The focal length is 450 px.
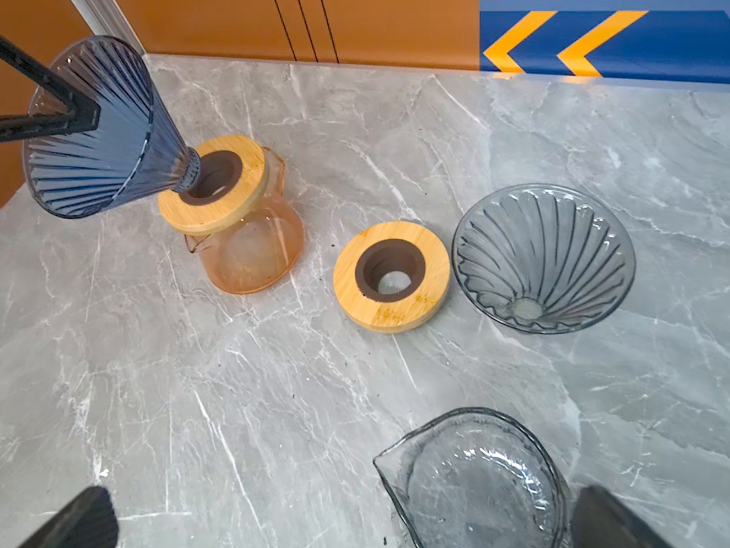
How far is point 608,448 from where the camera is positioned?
30.9 centimetres

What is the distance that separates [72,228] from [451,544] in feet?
1.740

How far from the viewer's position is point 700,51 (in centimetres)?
45.3

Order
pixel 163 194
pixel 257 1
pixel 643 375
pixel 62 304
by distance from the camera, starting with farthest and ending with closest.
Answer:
pixel 257 1
pixel 62 304
pixel 163 194
pixel 643 375

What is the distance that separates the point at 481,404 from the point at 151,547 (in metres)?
0.263

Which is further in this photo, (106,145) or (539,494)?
(539,494)

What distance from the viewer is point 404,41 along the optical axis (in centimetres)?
57.1

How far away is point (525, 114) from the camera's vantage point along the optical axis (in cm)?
47.9

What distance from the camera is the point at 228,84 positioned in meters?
0.634

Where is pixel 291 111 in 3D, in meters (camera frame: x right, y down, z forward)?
(-0.095, -0.198, 0.570)

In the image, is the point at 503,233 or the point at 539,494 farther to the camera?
the point at 503,233

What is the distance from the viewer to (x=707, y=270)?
0.355 meters

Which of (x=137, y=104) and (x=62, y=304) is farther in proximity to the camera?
(x=62, y=304)

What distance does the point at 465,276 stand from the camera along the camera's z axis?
0.308 metres

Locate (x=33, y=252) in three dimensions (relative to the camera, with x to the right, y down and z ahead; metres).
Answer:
(-0.408, -0.026, 0.540)

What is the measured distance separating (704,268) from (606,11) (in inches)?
10.52

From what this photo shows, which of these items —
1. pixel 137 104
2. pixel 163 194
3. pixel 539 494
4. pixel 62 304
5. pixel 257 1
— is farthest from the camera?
pixel 257 1

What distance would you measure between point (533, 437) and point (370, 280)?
196 millimetres

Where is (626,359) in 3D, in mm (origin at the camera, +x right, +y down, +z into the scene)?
(187, 57, 334)

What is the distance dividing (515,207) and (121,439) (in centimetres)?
36.9

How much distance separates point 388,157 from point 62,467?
409mm

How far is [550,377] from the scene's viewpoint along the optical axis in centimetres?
34.0

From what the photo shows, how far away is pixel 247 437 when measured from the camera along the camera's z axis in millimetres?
365
